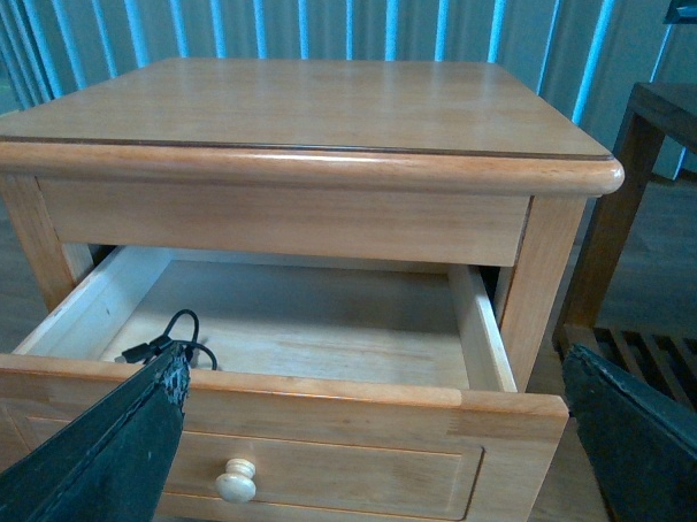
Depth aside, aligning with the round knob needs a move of 6.4 cm to the left and 18.3 cm down.
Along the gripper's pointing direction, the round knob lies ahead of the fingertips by 8.9 cm.
